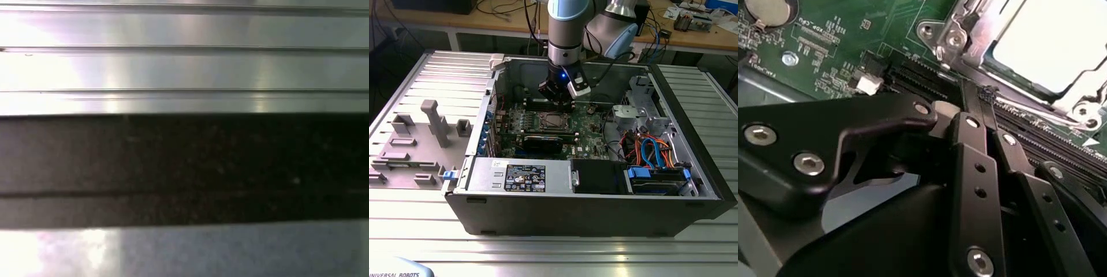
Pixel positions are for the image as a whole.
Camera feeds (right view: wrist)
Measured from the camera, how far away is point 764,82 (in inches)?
6.80

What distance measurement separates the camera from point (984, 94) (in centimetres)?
15.1

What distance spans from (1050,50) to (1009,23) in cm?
2.1

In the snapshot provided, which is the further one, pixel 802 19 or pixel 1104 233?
pixel 802 19

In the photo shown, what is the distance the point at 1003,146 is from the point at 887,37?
76mm

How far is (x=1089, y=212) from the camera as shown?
10.0 centimetres

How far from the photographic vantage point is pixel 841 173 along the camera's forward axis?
0.093 m

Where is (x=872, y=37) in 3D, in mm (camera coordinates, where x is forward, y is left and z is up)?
(154, 23, 47)

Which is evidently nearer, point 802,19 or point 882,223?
point 882,223

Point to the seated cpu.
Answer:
(1058, 30)

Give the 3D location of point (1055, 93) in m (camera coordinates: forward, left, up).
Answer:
(0.153, -0.062, 0.021)

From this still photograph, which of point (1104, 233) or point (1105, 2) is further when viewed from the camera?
point (1105, 2)

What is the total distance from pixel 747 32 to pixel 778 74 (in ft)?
0.078

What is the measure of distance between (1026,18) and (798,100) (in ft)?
0.395

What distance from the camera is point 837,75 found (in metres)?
0.169

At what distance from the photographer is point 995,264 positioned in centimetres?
6.5

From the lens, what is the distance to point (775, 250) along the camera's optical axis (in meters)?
0.065

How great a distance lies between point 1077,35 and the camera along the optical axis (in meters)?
0.132
